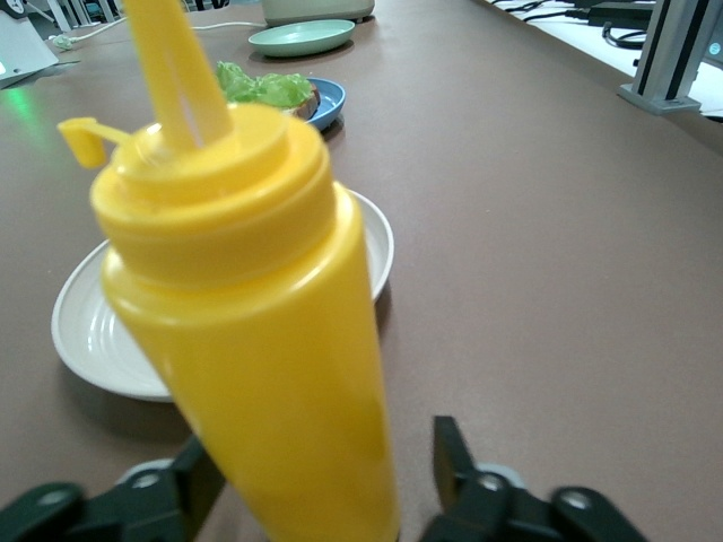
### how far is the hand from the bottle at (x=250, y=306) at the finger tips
Roughly 0.116 meters.

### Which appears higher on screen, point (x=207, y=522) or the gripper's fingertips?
The gripper's fingertips.

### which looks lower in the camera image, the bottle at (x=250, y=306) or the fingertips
The fingertips.

